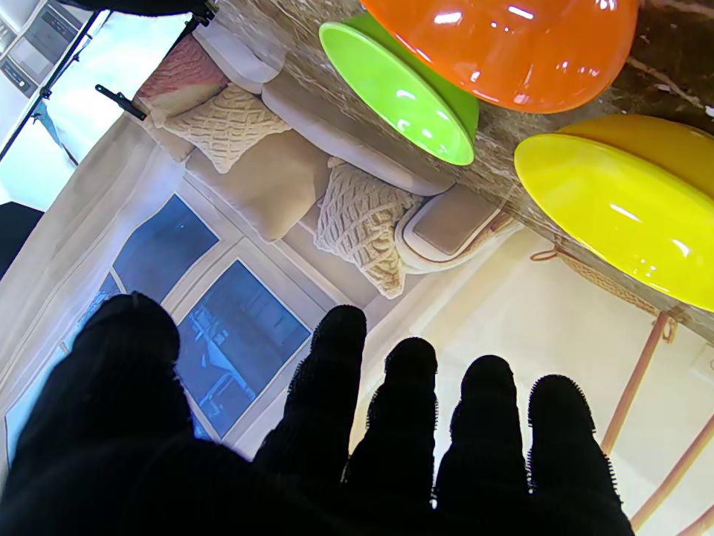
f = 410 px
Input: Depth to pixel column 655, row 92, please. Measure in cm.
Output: 19.2 centimetres.
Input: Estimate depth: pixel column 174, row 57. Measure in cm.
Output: 90.7 centimetres.
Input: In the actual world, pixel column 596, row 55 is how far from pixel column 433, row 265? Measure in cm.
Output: 45.2 centimetres.
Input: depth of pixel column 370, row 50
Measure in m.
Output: 0.300 metres.
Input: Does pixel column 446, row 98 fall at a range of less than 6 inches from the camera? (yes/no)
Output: No.
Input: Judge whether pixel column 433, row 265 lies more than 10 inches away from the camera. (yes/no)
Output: Yes.
